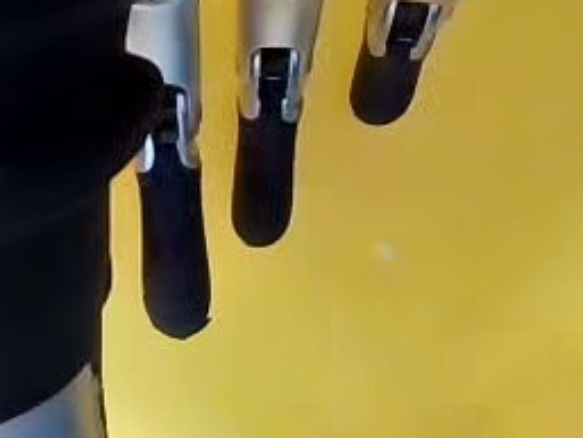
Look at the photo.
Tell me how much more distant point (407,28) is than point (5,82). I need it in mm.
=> 93
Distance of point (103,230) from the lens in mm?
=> 63
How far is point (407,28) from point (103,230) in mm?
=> 95
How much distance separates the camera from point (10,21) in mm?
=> 45
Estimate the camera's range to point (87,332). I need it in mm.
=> 63
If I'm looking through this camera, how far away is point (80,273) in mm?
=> 60
